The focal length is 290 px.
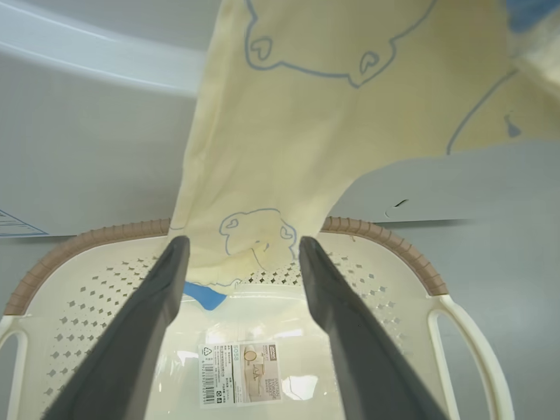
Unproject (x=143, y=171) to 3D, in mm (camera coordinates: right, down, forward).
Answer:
(-94, -26, 187)

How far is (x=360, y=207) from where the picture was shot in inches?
12.03

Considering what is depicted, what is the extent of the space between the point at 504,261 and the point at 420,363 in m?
0.283

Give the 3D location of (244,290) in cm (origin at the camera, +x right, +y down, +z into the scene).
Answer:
(-3.6, 8.2, 29.1)

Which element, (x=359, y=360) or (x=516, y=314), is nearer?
(x=359, y=360)

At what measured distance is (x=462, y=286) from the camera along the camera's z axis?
15.22 inches

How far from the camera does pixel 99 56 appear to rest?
0.115m

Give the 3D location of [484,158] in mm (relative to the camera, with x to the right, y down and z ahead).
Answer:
(154, -39, 231)

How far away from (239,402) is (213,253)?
14.9 cm

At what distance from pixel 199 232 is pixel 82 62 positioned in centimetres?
10.9

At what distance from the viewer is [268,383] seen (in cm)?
25.4

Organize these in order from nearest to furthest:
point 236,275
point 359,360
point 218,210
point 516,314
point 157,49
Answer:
point 359,360
point 157,49
point 218,210
point 236,275
point 516,314

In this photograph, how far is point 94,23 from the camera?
0.106 m

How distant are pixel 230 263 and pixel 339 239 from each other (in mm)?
87

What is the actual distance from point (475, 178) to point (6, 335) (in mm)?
381

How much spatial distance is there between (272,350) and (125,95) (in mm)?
238

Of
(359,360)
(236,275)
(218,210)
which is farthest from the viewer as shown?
(236,275)

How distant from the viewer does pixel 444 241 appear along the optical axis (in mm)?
404

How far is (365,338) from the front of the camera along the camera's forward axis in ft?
0.229

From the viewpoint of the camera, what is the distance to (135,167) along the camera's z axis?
0.591 feet

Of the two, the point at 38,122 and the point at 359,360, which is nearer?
the point at 359,360

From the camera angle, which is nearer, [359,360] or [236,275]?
[359,360]

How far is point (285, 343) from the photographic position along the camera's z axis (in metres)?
0.263
